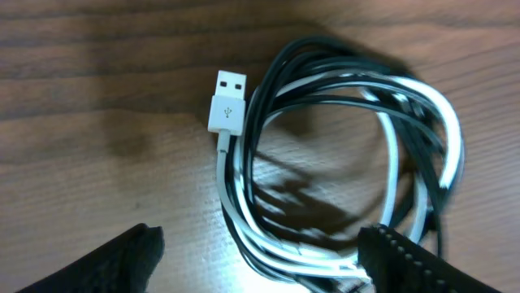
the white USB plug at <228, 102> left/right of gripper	left
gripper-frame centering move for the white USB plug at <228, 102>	left 1.2 cm / up 4.2 cm
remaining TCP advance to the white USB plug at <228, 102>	3.0 cm
